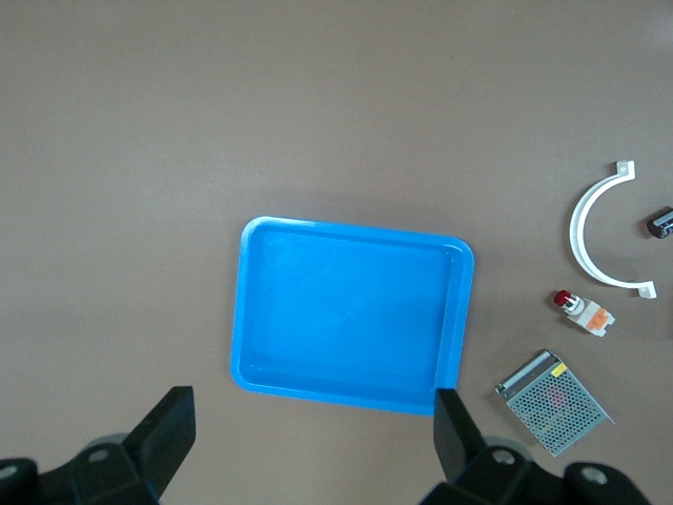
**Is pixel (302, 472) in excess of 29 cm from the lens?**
Yes.

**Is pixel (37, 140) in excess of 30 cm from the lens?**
Yes.

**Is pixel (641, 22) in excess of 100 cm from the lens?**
No.

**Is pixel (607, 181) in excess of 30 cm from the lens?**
Yes.

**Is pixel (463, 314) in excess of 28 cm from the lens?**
Yes.

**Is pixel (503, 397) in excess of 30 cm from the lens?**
Yes.

